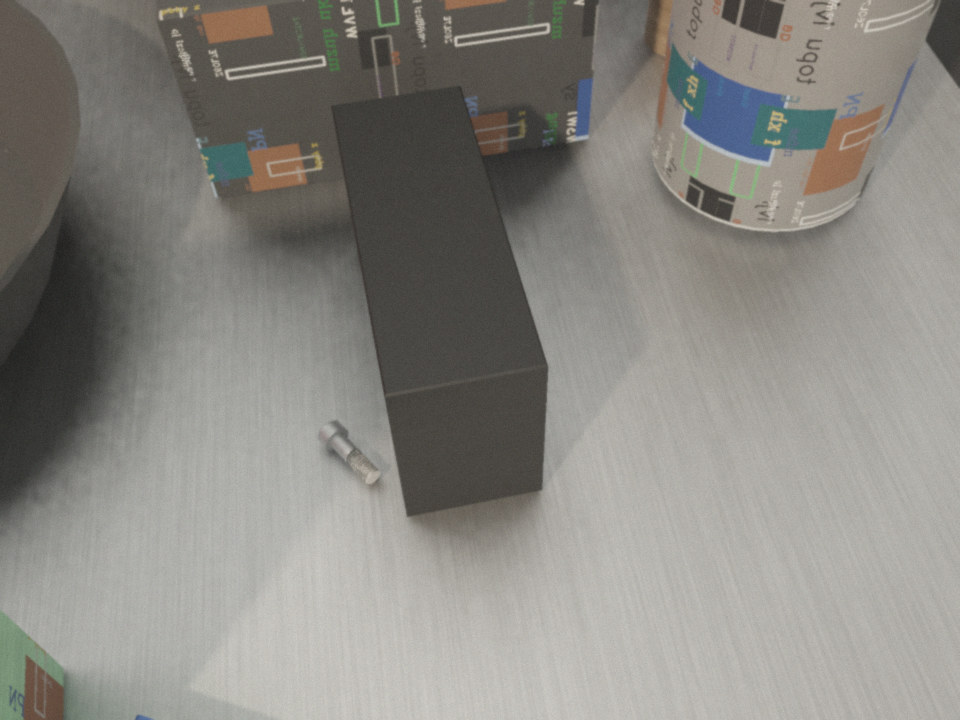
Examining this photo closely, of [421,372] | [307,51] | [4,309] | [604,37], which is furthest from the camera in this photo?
[604,37]

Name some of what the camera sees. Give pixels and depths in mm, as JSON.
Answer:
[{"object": "block", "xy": [443, 302], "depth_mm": 230}]

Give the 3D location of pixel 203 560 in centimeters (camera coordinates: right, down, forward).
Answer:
(-7.3, 5.3, 25.6)

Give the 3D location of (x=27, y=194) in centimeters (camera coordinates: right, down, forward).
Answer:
(-15.6, -5.7, 33.5)

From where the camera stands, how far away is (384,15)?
0.962 ft

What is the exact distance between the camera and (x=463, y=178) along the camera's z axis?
0.256 m

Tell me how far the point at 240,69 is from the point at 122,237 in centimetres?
7.3

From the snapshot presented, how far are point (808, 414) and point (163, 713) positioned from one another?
0.188m

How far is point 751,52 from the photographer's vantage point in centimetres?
26.7

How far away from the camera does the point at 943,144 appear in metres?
0.343

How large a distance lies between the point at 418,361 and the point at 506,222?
11.8 centimetres

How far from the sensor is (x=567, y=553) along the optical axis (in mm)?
254

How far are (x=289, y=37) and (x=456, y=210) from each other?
0.294ft

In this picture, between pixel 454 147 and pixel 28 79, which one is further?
pixel 28 79

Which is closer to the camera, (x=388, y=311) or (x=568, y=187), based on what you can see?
(x=388, y=311)

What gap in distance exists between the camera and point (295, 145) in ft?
1.066

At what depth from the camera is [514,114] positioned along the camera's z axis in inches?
13.11

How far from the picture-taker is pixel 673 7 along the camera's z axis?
0.961 feet
